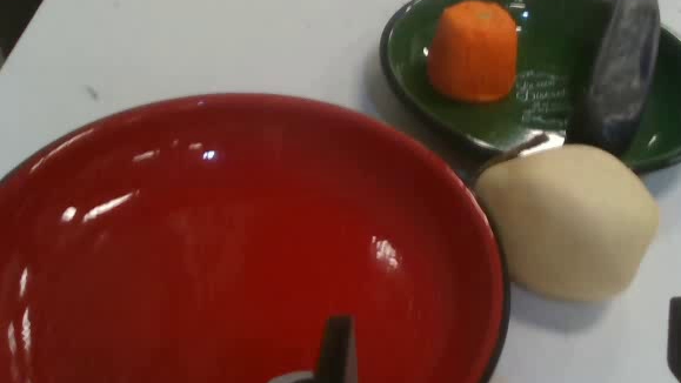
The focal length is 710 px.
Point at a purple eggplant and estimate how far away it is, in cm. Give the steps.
Location: (625, 54)
Edge pixels: (596, 53), (654, 71)
Size in pixels = √((654 - 596)² + (71 - 53)²) = 61 px
Real size ≈ 3.8 cm
Depth = focal length × real size / size in pixels = 710 × 3.8 / 61 = 44.2 cm
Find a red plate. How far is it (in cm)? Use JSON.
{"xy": [222, 266], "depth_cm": 35.5}
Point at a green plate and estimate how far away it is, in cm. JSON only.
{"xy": [413, 42], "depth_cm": 50.7}
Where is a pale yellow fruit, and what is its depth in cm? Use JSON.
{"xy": [571, 222], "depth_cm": 31.8}
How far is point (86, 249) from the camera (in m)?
0.349
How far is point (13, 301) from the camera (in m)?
0.319
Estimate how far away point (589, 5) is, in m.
0.541
